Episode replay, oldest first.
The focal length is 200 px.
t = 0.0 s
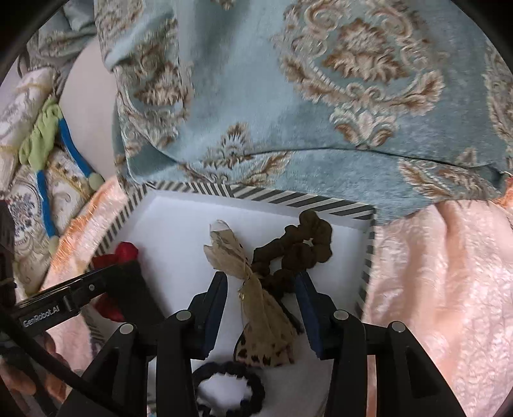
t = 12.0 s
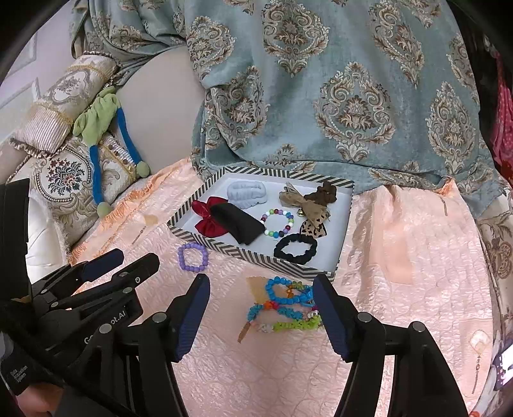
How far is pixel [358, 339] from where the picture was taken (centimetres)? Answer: It's 6.5 centimetres away.
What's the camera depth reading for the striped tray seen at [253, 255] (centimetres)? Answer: Close to 28.9 centimetres.
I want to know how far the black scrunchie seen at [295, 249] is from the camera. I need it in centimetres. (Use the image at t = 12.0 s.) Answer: Its depth is about 31.7 centimetres.
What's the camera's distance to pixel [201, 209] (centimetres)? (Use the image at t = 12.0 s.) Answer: Depth: 39.0 centimetres.
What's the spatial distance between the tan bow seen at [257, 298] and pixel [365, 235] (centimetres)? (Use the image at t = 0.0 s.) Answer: Roughly 10.6 centimetres in a straight line.
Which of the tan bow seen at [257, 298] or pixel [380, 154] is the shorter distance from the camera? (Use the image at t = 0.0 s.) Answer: The tan bow seen at [257, 298], I think.
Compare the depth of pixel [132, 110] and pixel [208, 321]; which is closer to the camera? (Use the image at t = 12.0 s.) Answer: That would be pixel [208, 321].
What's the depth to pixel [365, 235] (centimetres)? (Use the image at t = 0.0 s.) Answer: Somewhere near 15.4 centimetres.
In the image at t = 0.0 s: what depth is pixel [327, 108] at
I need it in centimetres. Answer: Approximately 18.6 centimetres.
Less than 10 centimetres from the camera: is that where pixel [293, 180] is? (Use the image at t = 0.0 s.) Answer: no
